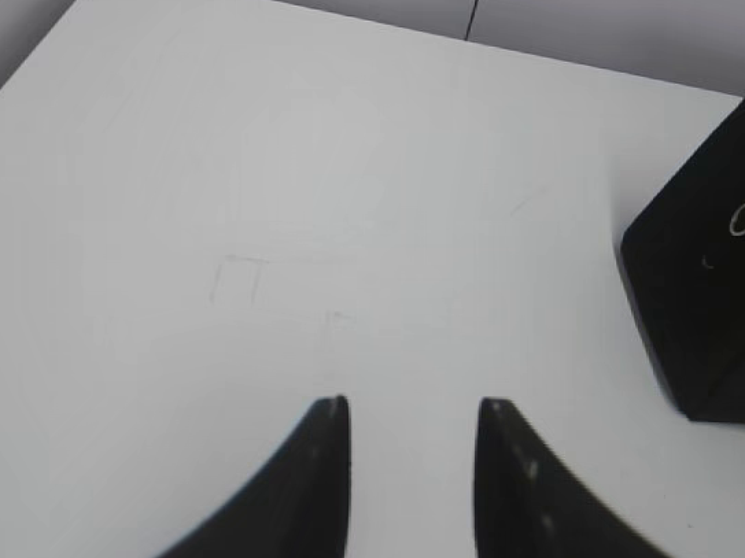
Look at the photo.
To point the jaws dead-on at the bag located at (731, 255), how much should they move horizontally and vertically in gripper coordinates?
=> right by 0.181 metres, then down by 0.055 metres
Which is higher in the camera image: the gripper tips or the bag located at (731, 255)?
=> the bag located at (731, 255)
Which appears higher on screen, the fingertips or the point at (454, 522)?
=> the fingertips
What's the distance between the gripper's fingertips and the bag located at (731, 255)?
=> 0.323 metres
